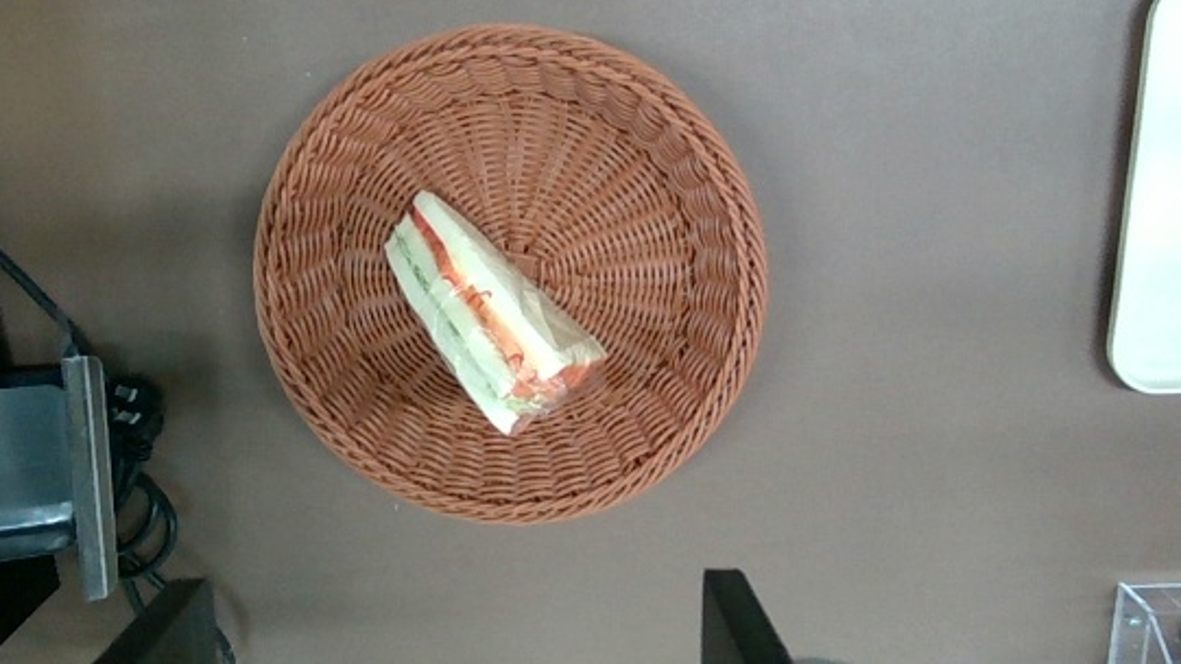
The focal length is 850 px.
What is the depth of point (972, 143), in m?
0.519
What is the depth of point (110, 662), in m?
0.113
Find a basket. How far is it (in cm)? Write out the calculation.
Pixel: (638, 173)
Opposite edges: (254, 275), (765, 275)
Size in the image = 765 - 254 = 511 px
Actual size: about 29.5 cm
Depth = focal length * actual size / size in the image = 850 * 29.5 / 511 = 49.1 cm
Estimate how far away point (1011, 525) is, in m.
0.574
